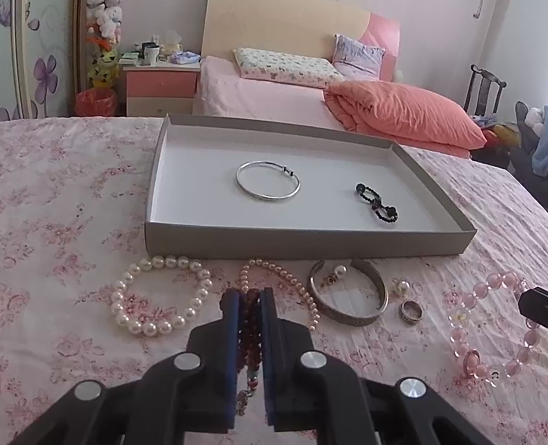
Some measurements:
Tell me if point x=196, y=182 is nearer to the camera than 0.51 m.

yep

which of point x=284, y=13 and point x=61, y=75 does the camera see from farther away

point x=284, y=13

From where this photo was taken, how far away is point x=68, y=72? Answer in meters. Digits only.

1.61

Please estimate how far point x=195, y=144 lies from point x=61, y=75. Answer in meters. Digits only.

1.84

I want to know how far point x=195, y=144 is from the camera. Answer in meters. Digits only.

0.37

the camera and point x=287, y=331 less than 0.18 m apart?

yep

In three-dimensional space, how far apart are point x=196, y=182 and point x=68, y=72? Answer in meters. Digits only.

2.02

